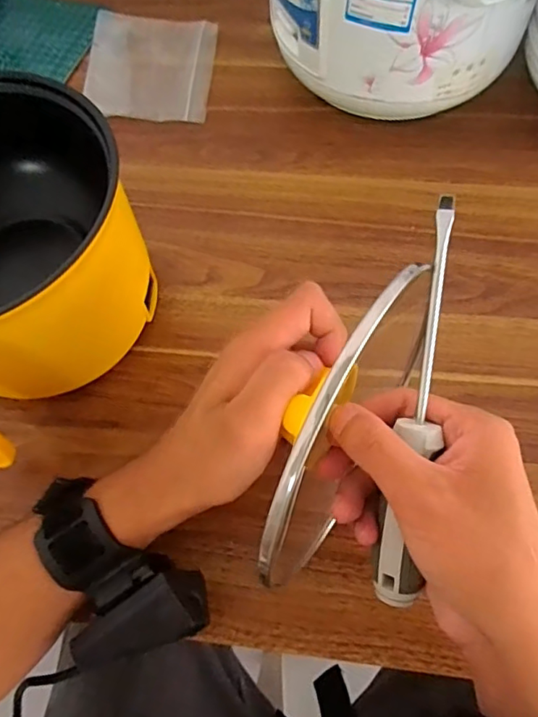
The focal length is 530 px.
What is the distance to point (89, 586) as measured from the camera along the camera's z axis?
0.264 m

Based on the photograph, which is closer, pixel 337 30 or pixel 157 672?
pixel 337 30

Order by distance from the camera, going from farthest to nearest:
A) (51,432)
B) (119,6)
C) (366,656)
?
1. (119,6)
2. (51,432)
3. (366,656)

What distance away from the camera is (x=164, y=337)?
378 mm

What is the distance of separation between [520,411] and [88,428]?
0.283 metres

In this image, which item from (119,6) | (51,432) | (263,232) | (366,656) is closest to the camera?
(366,656)

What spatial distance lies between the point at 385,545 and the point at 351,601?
7.8cm

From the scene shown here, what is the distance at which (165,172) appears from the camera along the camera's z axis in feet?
1.437

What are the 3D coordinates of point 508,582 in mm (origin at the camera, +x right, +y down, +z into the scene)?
(90, 84, 197)

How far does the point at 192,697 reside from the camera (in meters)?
0.447

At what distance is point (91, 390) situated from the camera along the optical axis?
35.5 centimetres

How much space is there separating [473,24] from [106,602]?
422 millimetres

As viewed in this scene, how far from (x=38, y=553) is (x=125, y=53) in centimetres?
45.0

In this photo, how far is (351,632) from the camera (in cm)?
29.3

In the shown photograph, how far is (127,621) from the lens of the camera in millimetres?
260

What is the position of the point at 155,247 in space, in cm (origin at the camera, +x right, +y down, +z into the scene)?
(-8.7, -8.5, 40.5)

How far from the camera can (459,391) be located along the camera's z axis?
0.348 m

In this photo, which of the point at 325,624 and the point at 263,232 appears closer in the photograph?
the point at 325,624

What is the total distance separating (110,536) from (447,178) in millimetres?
360

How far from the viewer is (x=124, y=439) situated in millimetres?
350

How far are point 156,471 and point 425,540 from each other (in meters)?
0.125

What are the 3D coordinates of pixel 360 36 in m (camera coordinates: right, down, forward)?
(0.064, -0.226, 0.371)
